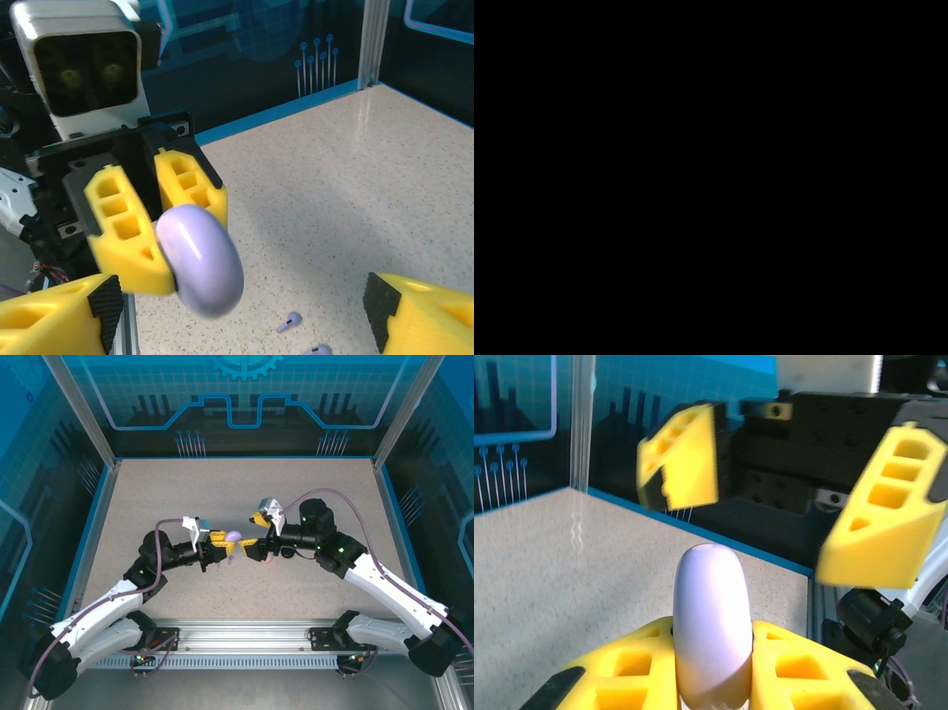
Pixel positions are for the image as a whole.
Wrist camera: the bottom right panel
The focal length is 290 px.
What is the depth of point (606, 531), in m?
0.667
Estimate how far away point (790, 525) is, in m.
0.738
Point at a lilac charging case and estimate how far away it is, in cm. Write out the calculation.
Location: (710, 629)
Opposite edges: (672, 626), (752, 626)
Apparent span = 752 - 672 = 80 px
True span ≈ 1.9 cm
Depth = focal length × true span / apparent span = 290 × 1.9 / 80 = 6.9 cm
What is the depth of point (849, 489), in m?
0.159
